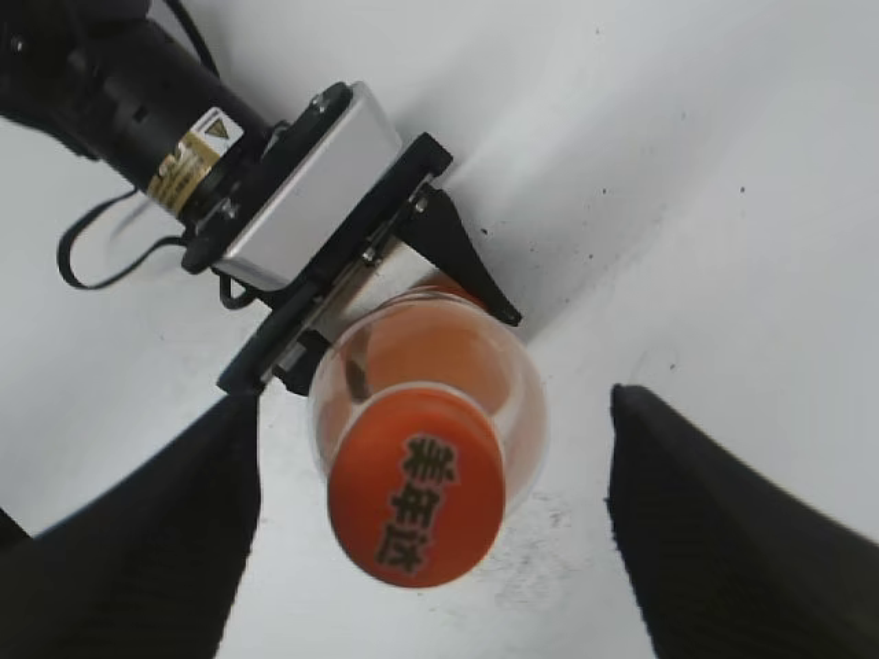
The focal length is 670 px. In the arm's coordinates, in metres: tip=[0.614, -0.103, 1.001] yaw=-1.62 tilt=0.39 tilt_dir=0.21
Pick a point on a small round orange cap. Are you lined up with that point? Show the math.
Small round orange cap: pixel (415, 504)
Where the gripper would land: (436, 445)
Offset right in the image ≈ -0.002 m
Offset up in the image ≈ -0.005 m
Image right, in the arm's axes = (cos(yaw), sin(yaw)) = (cos(-1.62), sin(-1.62)) = (-0.049, -0.999)
Image up, in the arm's axes = (-sin(yaw), cos(yaw)) = (0.999, -0.049)
Move = offset right · image right + offset up · image up = -0.002 · (-0.049, -0.999) + (-0.005) · (0.999, -0.049) = (-0.005, 0.002) m
Target = tip + move = (0.614, -0.103) + (-0.005, 0.002) = (0.609, -0.101) m
Distance to move = √((-0.005)² + 0.002²) = 0.005 m
Lined up (within 0.02 m)? 0.005 < 0.02, so yes
